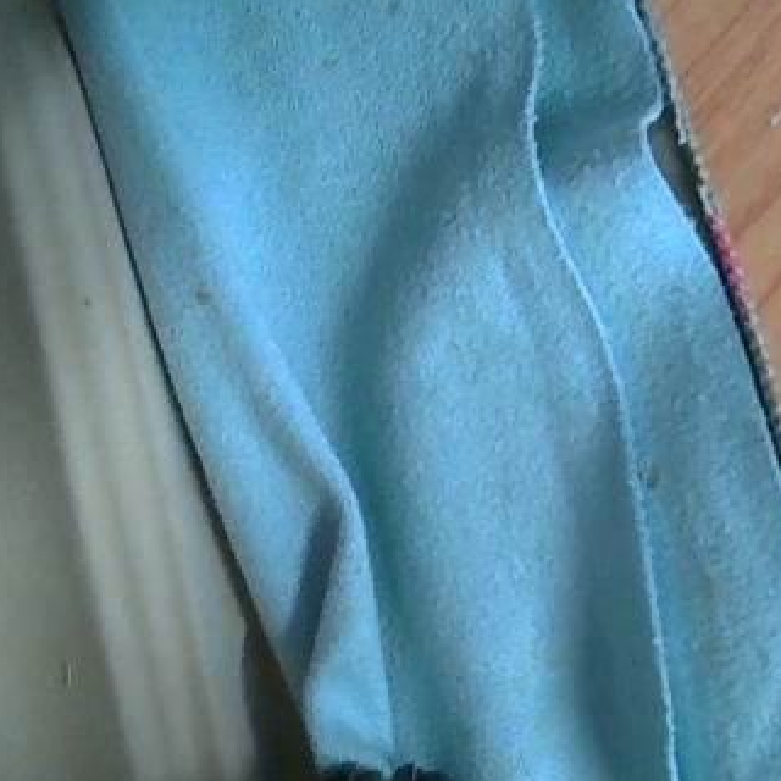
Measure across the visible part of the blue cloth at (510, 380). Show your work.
True size ≈ 6.4 cm
Edge pixels: (205, 474), (730, 313)
Apparent size = √((730 − 205)² + (474 − 313)²) = 549 px
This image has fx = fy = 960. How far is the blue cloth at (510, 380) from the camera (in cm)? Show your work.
Distance = focal length × true size / apparent size = 960 × 6.4 / 549 = 11.2 cm
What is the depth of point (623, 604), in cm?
11.0
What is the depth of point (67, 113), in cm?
11.5
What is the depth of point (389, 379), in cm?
11.2
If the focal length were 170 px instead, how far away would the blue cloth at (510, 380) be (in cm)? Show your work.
Distance = focal length × true size / apparent size = 170 × 6.4 / 549 = 2.0 cm
